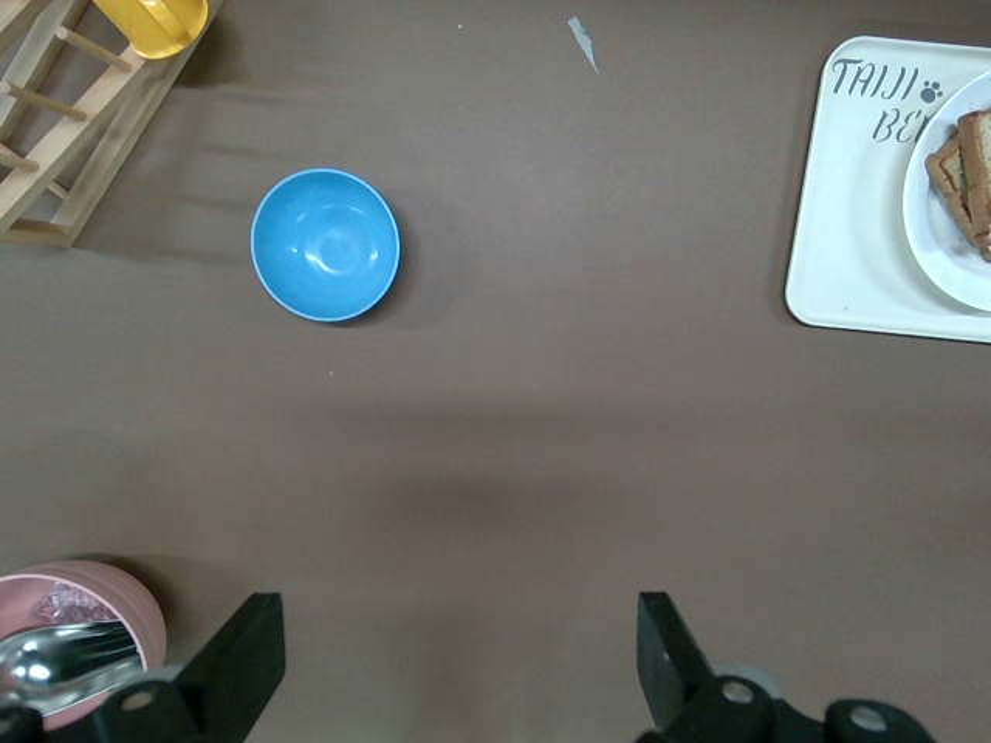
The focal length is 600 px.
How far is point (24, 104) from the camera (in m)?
0.559
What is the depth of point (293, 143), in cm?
57.0
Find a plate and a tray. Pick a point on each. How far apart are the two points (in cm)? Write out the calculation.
Plate: pixel (937, 240), depth: about 57.4 cm
Tray: pixel (852, 232), depth: about 57.5 cm
Offset across the image: about 8.2 cm
Depth offset = 57.5 - 57.4 = 0.1 cm
Total distance = sqrt(offset across the image^2 + depth offset^2) = sqrt(8.2^2 + 0.1^2) = 8.2 cm
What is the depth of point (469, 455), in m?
0.618
